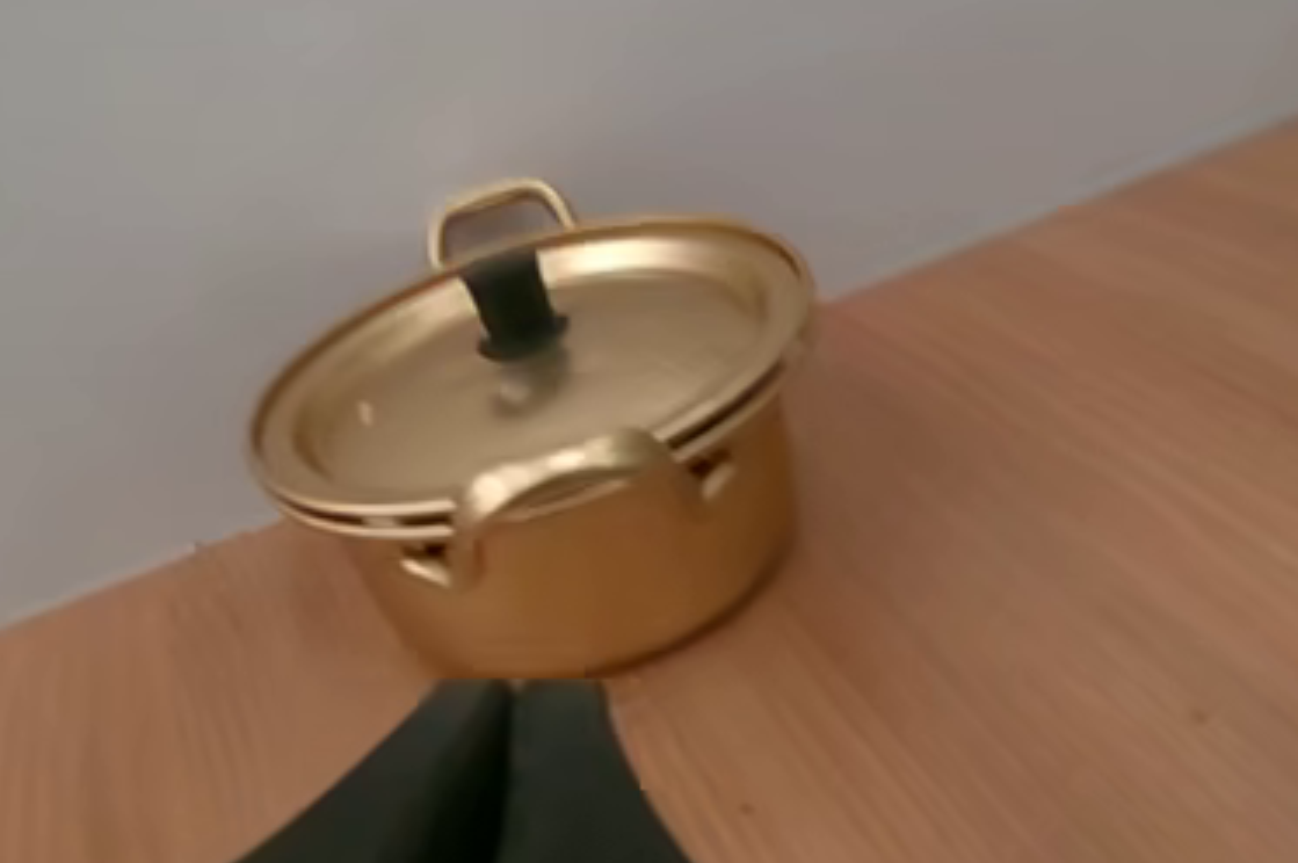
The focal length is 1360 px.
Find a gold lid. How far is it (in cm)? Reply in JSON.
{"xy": [388, 415], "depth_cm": 38.8}
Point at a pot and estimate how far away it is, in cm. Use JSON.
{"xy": [520, 488], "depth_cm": 30.1}
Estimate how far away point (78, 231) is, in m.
0.443
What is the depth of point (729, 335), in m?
0.377
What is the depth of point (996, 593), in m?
0.366
